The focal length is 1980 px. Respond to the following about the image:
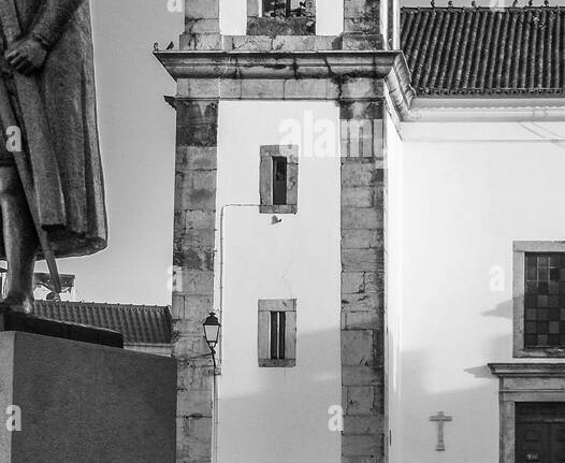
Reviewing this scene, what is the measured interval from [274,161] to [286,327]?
2.37 meters

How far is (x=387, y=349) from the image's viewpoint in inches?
1102

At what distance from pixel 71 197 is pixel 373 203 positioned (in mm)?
19225

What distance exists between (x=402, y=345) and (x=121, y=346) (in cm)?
2091

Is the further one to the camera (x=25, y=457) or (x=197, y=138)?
(x=197, y=138)

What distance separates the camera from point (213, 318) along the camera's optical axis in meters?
26.4

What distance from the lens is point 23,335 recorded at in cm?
836

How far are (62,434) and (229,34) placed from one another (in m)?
20.3

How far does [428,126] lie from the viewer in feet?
99.9

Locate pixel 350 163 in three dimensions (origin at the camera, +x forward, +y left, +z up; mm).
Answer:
(28142, -968, 961)

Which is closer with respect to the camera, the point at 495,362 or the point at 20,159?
the point at 20,159

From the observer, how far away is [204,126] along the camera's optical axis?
93.0ft

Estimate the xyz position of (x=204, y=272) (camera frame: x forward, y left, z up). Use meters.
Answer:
(28.11, 1.10, -0.58)

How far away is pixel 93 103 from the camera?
931cm

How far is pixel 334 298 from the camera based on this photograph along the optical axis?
28.0 m

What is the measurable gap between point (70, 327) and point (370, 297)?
19.1m

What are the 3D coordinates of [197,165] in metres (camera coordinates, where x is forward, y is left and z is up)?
(28.20, 1.21, 0.93)

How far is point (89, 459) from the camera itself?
8681 mm

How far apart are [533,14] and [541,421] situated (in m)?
7.32

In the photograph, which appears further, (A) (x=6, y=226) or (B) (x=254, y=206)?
(B) (x=254, y=206)

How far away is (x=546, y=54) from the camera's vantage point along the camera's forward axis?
31.5 metres
